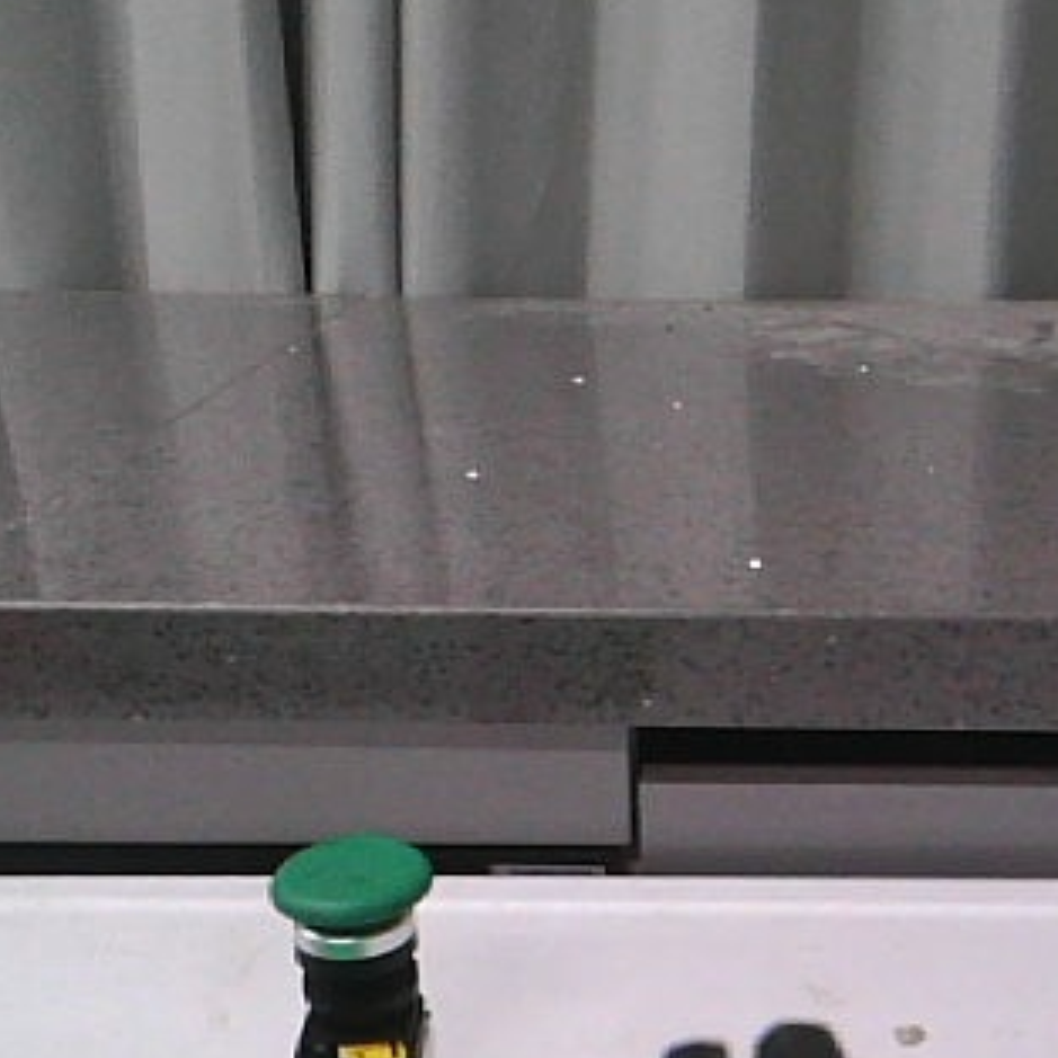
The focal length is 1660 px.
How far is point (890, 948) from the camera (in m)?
0.521
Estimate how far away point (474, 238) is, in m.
1.099
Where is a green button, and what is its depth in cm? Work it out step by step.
Pixel: (343, 887)
Edges: (272, 883), (430, 883)
Apparent size = 430 - 272 = 158 px
True size ≈ 3.8 cm
Depth = focal length · true size / apparent size = 1660 · 3.8 / 158 = 39.9 cm
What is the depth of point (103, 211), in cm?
111.6
